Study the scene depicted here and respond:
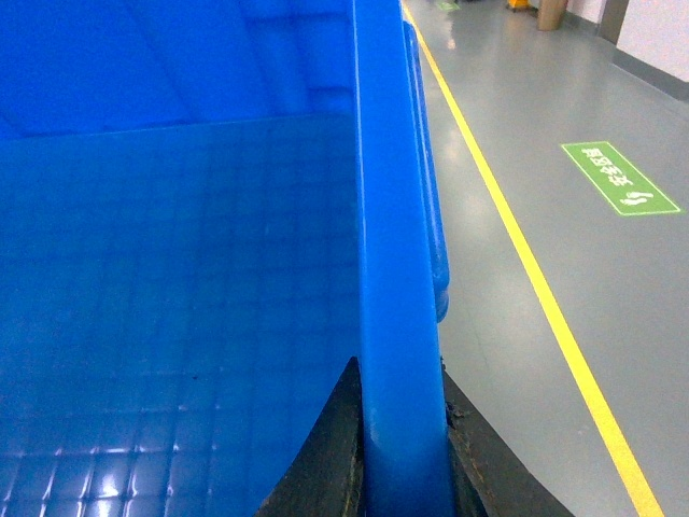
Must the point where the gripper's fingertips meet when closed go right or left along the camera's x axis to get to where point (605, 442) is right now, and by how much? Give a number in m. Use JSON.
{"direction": "right", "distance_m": 0.669}

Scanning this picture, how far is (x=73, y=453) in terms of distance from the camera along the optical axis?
0.23 metres

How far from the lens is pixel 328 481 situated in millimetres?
67

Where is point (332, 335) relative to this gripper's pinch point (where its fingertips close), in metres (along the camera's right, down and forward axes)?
(-0.021, 0.017, 0.153)

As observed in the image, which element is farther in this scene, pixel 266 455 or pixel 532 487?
pixel 266 455

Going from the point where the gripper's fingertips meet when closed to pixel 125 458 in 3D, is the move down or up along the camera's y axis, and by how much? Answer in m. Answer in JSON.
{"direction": "down", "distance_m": 0.080}

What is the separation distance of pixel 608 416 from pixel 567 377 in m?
0.14

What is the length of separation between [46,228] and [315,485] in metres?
0.31

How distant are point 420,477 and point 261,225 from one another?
0.23 metres

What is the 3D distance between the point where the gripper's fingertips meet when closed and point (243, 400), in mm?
163

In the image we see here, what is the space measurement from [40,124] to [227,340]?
0.743ft

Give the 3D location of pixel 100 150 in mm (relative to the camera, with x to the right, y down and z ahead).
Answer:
(-186, -86, 318)

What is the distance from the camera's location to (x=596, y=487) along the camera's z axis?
3.559ft

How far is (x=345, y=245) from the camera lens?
0.28 m

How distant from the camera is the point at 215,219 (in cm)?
28.8

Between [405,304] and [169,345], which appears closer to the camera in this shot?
[405,304]

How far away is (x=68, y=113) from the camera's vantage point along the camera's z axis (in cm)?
31.0

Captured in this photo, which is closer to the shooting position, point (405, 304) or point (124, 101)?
point (405, 304)

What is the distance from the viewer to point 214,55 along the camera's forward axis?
0.26 m

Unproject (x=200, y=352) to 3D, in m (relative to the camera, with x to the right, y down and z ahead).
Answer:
(-0.089, 0.050, 0.253)

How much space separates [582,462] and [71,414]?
1240 mm

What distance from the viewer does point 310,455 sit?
72 millimetres

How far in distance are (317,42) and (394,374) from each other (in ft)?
0.77

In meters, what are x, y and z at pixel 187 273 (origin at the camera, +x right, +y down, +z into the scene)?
(-0.105, 0.004, 0.274)

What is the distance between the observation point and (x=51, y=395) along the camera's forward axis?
25.0 cm

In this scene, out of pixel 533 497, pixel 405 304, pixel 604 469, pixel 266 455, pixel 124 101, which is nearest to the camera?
pixel 533 497

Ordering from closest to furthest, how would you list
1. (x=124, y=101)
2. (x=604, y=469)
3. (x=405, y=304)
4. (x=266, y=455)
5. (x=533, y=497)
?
(x=533, y=497), (x=405, y=304), (x=266, y=455), (x=124, y=101), (x=604, y=469)
